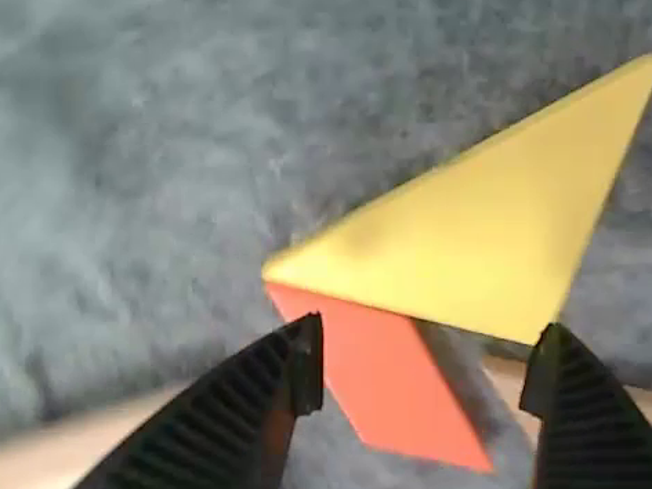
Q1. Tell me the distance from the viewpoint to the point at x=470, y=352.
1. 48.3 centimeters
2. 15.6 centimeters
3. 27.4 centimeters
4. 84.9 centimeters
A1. 2.

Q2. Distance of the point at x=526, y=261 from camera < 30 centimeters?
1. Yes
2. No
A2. 1.

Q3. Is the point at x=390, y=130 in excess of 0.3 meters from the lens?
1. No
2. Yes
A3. 1.

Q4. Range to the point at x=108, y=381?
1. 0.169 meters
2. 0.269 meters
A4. 1.

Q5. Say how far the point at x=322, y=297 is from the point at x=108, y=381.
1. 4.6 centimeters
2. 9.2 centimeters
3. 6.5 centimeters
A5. 3.

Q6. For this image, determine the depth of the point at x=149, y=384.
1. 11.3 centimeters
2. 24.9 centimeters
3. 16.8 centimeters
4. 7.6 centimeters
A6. 3.

